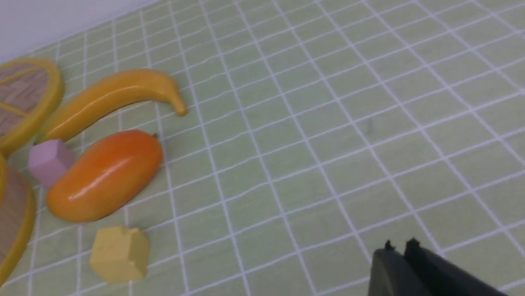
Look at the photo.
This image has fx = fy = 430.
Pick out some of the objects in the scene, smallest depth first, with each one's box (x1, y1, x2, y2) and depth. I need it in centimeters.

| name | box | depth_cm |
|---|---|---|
| yellow cube | [89, 226, 150, 283] | 36.2 |
| orange mango | [46, 130, 163, 223] | 41.6 |
| purple cube | [28, 139, 76, 188] | 46.9 |
| yellow banana | [34, 69, 187, 144] | 53.4 |

